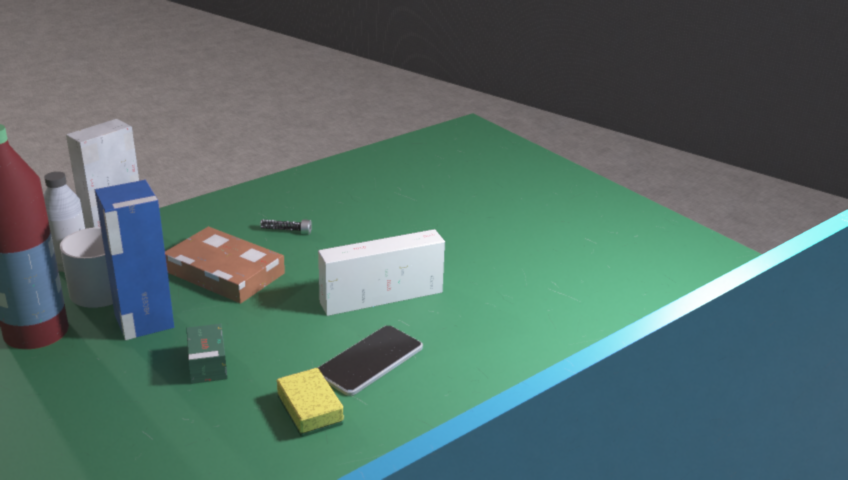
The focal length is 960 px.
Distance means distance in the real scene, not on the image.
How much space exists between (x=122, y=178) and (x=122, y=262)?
0.311 meters

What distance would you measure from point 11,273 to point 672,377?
849mm

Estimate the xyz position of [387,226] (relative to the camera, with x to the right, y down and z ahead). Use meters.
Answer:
(-0.062, -0.023, 1.643)

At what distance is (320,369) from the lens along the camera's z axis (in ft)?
4.228

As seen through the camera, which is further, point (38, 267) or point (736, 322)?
point (38, 267)

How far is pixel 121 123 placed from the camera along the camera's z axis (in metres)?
1.540

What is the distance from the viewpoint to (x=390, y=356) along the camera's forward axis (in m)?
1.317

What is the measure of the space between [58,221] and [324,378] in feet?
1.641

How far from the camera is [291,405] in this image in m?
1.194

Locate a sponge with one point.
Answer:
(309, 402)

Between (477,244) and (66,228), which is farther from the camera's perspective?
(477,244)

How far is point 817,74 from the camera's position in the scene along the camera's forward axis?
3.117 metres

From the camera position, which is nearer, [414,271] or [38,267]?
[38,267]

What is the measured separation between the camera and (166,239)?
158.6cm

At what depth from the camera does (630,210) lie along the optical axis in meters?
1.718

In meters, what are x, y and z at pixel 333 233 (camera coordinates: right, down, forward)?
(-0.153, -0.011, 1.618)

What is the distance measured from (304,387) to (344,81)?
9.604 feet

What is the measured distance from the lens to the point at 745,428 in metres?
1.149
